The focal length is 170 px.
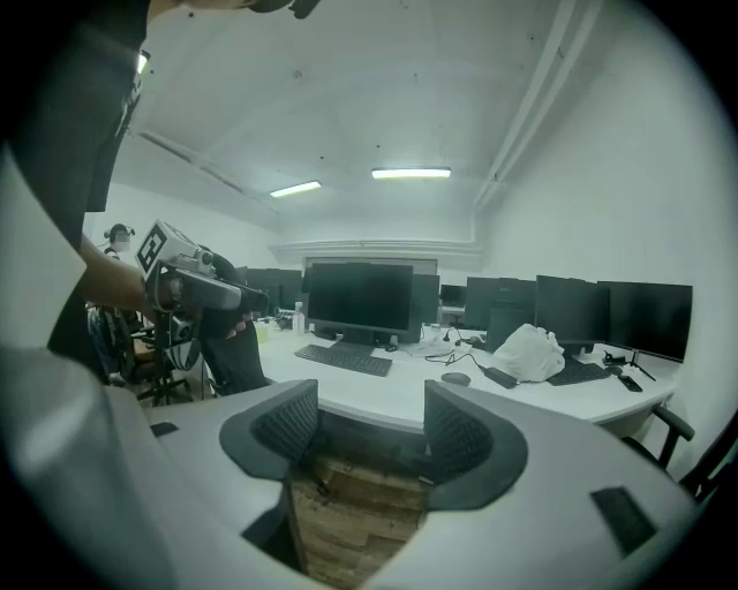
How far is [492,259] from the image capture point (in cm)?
291.7

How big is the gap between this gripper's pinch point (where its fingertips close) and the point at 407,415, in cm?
39.9

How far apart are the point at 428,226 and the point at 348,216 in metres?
1.864

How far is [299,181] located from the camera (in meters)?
3.378

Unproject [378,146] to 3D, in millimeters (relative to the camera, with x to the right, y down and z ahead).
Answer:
(144, -2538, 2405)

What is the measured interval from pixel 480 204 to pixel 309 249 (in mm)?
3976

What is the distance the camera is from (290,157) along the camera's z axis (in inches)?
103.63

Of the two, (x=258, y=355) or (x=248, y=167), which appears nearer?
(x=258, y=355)

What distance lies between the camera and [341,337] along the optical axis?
1.040 m

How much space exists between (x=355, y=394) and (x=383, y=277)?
53.1cm

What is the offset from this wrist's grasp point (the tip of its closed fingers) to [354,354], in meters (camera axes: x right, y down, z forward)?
(-0.064, 0.206, 0.652)

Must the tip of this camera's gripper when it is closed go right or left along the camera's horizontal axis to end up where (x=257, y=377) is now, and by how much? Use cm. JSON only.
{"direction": "left", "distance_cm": 34.5}

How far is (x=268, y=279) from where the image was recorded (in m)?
1.466

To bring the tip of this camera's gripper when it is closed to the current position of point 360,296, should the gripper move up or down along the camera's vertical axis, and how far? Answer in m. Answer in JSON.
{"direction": "up", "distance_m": 0.053}

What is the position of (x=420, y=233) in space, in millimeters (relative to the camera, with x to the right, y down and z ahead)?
(1048, -1333, 3452)

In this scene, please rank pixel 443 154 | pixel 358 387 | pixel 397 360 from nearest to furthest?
1. pixel 358 387
2. pixel 397 360
3. pixel 443 154

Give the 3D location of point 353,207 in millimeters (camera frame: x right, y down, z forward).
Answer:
(-401, -2118, 3867)

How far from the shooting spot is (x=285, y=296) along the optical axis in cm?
150.0

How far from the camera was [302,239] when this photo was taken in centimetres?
438.0

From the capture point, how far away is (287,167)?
9.577 feet

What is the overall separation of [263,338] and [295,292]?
2.435ft

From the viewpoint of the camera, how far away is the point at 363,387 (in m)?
0.528

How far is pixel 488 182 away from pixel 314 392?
131.70 inches

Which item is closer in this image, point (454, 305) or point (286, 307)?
point (286, 307)

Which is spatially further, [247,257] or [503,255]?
[247,257]

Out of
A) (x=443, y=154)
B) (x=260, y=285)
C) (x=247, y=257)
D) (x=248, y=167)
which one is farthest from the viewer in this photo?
(x=247, y=257)

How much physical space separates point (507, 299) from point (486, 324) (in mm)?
216
